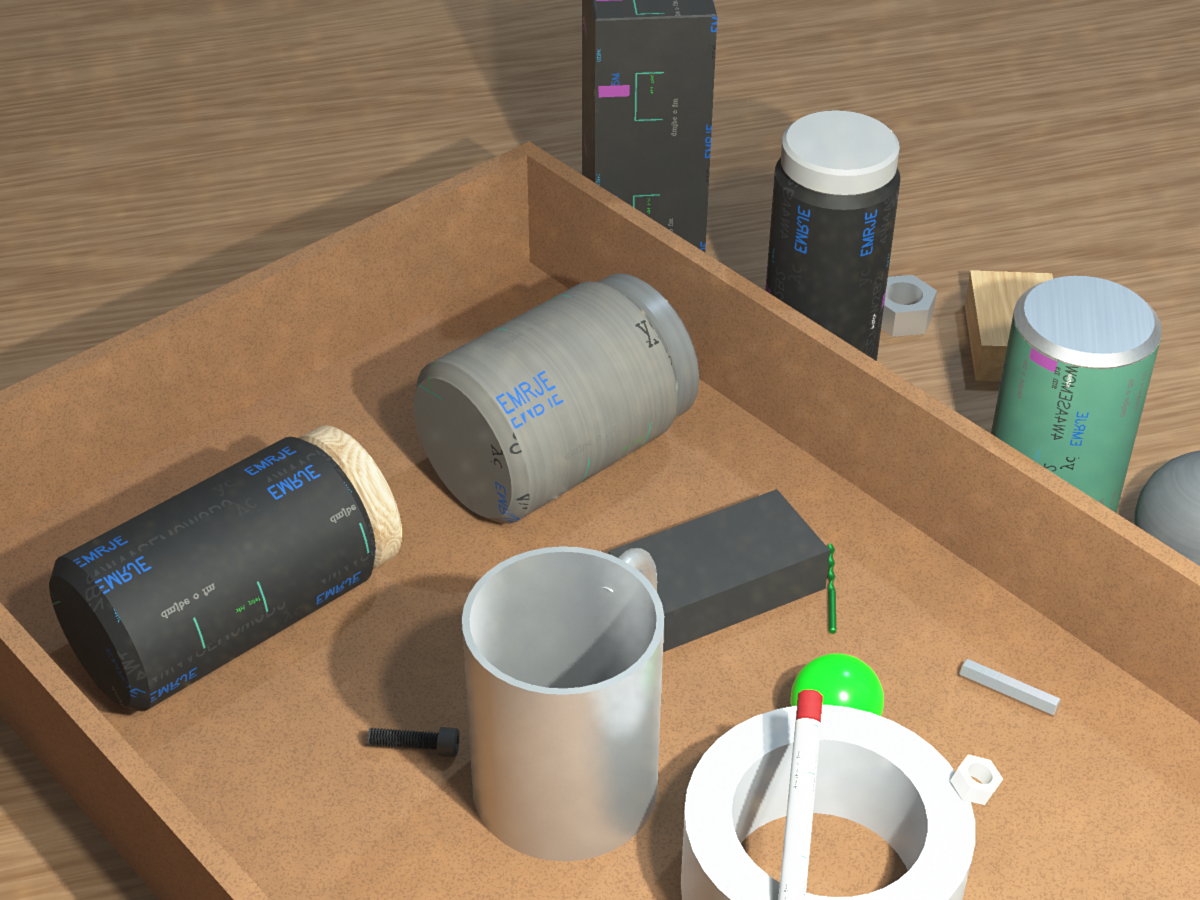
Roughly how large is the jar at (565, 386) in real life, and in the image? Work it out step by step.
True size: about 14.0 cm
Opposite edges: (433, 466), (679, 319)
Apparent size = sqrt((679 - 433)^2 + (466 - 319)^2) = 287 px
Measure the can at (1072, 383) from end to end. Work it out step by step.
True size: about 9.1 cm
Opposite edges: (1050, 471), (1099, 278)
Apparent size = sqrt((1099 - 1050)^2 + (471 - 278)^2) = 199 px
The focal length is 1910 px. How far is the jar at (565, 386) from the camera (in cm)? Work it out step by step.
Depth = focal length * true size / apparent size = 1910 * 14.0 / 287 = 93.2 cm
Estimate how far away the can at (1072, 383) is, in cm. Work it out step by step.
Depth = focal length * true size / apparent size = 1910 * 9.1 / 199 = 87.3 cm
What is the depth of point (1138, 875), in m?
0.780
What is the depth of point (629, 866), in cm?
78.2
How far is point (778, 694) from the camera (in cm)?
85.1
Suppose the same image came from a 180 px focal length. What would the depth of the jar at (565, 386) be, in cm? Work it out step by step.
Depth = focal length * true size / apparent size = 180 * 14.0 / 287 = 8.8 cm
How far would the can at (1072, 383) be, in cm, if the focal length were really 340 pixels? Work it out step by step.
Depth = focal length * true size / apparent size = 340 * 9.1 / 199 = 15.5 cm
